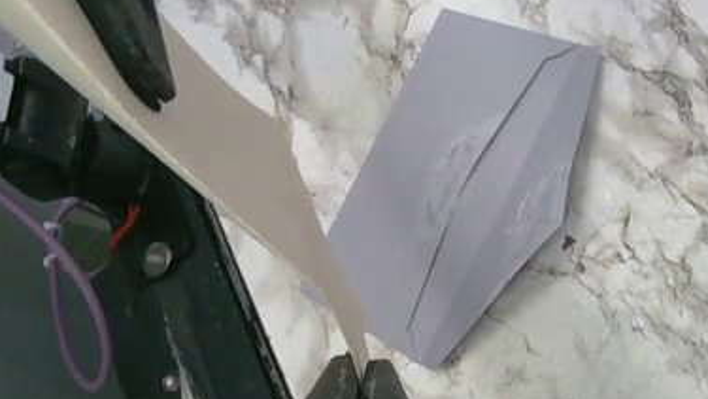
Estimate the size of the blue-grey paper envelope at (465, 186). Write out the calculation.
Real span ≈ 21.9 cm
Endpoints: (385, 343), (542, 37)
Span in pixels = √((542 - 385)² + (343 - 37)²) = 344 px
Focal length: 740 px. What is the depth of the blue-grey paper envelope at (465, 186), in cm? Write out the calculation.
Distance from the camera = focal length · real span / span in pixels = 740 · 21.9 / 344 = 47.1 cm
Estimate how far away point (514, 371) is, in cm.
42.9
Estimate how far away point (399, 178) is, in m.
0.500
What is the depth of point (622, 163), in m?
0.425
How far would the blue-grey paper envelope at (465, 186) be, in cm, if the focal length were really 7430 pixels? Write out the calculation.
Distance from the camera = focal length · real span / span in pixels = 7430 · 21.9 / 344 = 473.0 cm
